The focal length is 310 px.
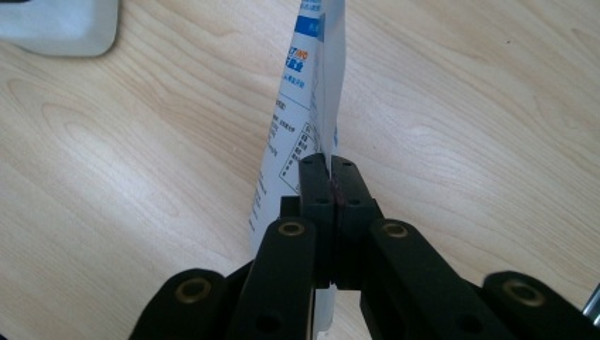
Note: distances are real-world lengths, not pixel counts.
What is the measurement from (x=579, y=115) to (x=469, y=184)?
10.4cm

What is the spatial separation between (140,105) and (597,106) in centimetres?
34.6

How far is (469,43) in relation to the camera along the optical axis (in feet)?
0.763

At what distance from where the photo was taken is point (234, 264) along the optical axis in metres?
0.217

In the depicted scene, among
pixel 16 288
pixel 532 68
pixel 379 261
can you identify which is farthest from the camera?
pixel 532 68

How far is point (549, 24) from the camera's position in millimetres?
236

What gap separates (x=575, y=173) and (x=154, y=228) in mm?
316

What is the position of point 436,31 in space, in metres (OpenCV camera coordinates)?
(0.107, -0.106, 0.232)

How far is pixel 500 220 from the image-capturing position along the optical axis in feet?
0.742

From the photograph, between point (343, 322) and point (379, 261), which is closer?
point (379, 261)

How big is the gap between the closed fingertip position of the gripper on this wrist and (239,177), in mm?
121

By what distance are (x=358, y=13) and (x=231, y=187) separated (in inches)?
6.38

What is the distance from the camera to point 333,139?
117mm

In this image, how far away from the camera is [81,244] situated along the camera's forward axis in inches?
8.42

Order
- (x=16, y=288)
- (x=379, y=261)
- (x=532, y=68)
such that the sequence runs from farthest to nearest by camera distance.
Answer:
1. (x=532, y=68)
2. (x=16, y=288)
3. (x=379, y=261)

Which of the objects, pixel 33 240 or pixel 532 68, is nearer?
pixel 33 240

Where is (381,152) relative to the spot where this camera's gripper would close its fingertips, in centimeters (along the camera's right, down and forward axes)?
(5.4, -1.7, 11.6)

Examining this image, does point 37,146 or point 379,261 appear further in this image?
point 37,146

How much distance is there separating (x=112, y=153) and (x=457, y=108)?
25.7 centimetres

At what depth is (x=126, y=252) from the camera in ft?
0.705

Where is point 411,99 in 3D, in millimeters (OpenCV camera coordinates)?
(86, -53, 229)

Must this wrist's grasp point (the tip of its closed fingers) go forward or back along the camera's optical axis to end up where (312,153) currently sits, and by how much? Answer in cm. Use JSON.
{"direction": "forward", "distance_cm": 2.0}

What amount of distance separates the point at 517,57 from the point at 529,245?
5.66 inches

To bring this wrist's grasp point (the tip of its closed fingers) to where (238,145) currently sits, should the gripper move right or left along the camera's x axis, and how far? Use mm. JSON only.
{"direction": "left", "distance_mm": 51}

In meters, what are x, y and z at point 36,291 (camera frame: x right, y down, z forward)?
(-0.182, 0.084, 0.211)

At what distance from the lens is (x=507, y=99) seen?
0.760 feet

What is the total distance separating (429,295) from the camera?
53mm
